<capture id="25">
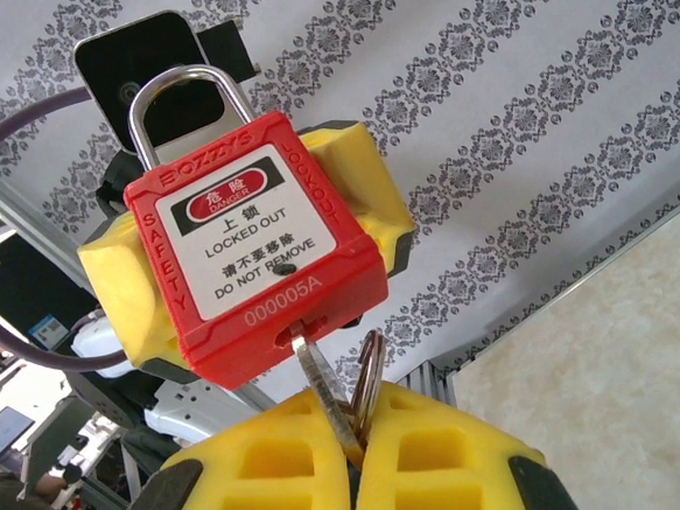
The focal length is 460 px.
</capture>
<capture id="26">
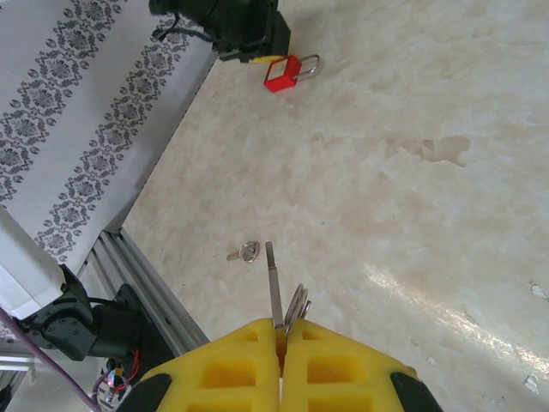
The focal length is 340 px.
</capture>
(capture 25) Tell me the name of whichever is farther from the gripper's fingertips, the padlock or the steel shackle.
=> The steel shackle
